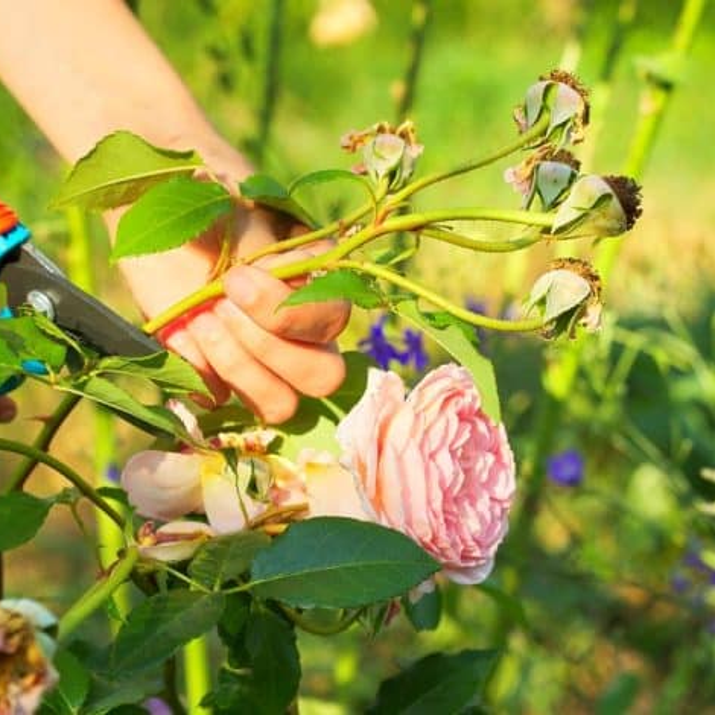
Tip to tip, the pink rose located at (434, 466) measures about 95 mm.
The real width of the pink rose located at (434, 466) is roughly 66 mm.
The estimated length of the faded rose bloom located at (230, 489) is 97 mm.
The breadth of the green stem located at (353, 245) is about 5 mm.
